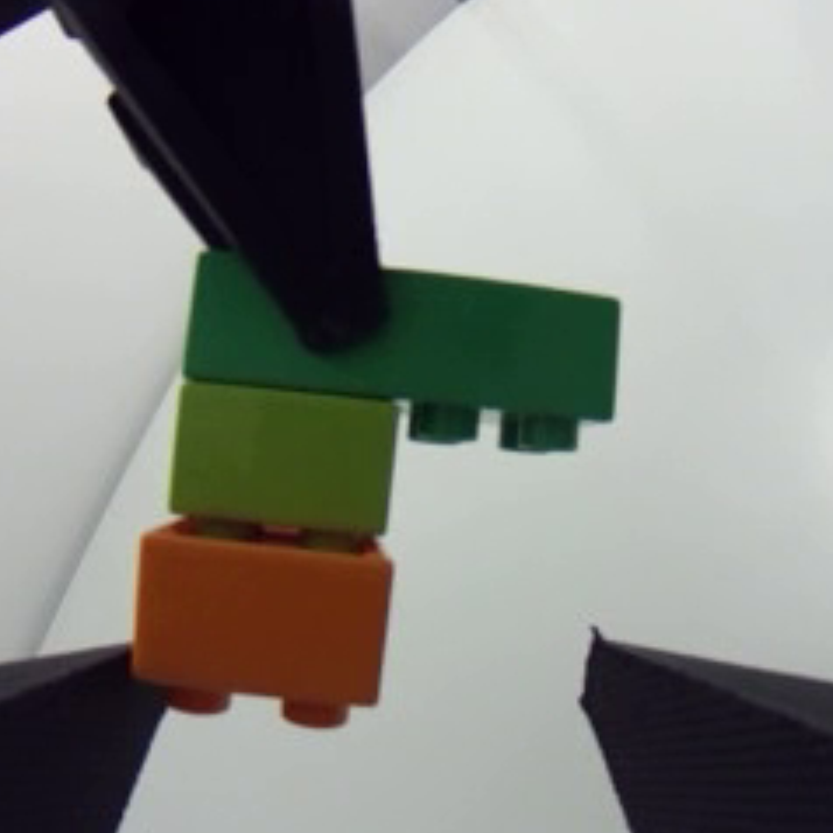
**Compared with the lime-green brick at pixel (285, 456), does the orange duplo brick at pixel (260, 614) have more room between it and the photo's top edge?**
Yes.

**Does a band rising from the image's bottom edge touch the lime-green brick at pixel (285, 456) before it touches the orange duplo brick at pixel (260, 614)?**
No.

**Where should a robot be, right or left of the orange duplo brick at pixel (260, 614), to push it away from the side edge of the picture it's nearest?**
Left.

